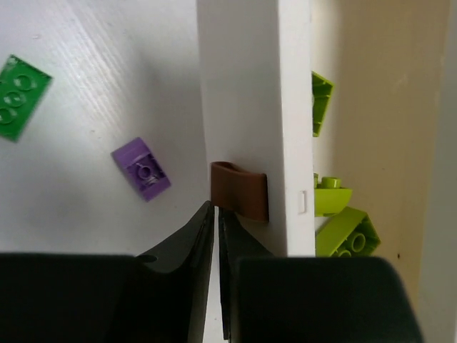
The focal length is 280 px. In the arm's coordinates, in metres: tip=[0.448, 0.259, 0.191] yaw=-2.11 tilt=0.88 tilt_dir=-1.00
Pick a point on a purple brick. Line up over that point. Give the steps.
Purple brick: pixel (133, 157)
Spot straight below the gripper: (216, 206)
Gap right in the picture ≈ -0.017 m
Gap up in the picture ≈ 0.019 m
Picture right, in the arm's axes = (cos(yaw), sin(yaw)) = (cos(-2.11), sin(-2.11)) = (-0.513, -0.858)
Picture up, in the arm's axes = (-sin(yaw), cos(yaw)) = (0.858, -0.513)
Move = gap right * picture right + gap up * picture up = -0.017 * (-0.513, -0.858) + 0.019 * (0.858, -0.513) = (0.025, 0.005) m
Target = tip + move = (0.448, 0.259) + (0.025, 0.005) = (0.473, 0.264) m
Distance to move = sqrt(0.025^2 + 0.005^2) = 0.025 m
Lined up to begin with (within 0.02 m)? 0.025 >= 0.02, so no
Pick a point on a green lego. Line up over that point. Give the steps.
Green lego: pixel (24, 83)
Spot straight below the gripper: (216, 206)
Gap right in the picture ≈ -0.102 m
Gap up in the picture ≈ 0.082 m
Picture right, in the arm's axes = (cos(yaw), sin(yaw)) = (cos(-2.11), sin(-2.11)) = (-0.513, -0.858)
Picture up, in the arm's axes = (-sin(yaw), cos(yaw)) = (0.858, -0.513)
Move = gap right * picture right + gap up * picture up = -0.102 * (-0.513, -0.858) + 0.082 * (0.858, -0.513) = (0.123, 0.045) m
Target = tip + move = (0.448, 0.259) + (0.123, 0.045) = (0.571, 0.304) m
Distance to move = sqrt(0.123^2 + 0.045^2) = 0.131 m
Lined up to begin with (within 0.02 m)? 0.131 >= 0.02, so no
